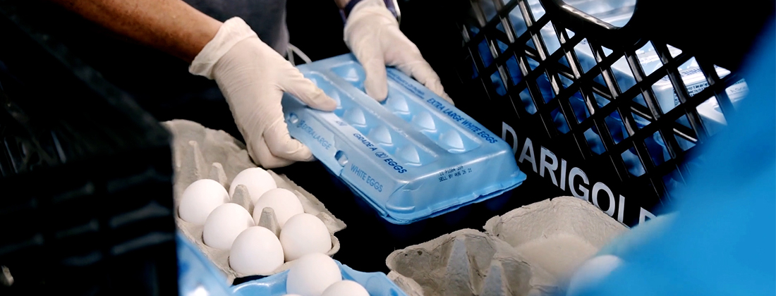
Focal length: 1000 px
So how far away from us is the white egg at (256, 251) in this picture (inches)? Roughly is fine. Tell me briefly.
35in.
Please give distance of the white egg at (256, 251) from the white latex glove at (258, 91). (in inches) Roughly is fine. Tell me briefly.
approx 10in
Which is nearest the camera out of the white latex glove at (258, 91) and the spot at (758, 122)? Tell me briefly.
The spot at (758, 122) is the nearer one.
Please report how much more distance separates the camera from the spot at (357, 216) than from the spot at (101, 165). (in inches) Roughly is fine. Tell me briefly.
Around 17in, I think.
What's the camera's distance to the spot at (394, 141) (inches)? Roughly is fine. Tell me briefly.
The spot at (394, 141) sits about 40in away.
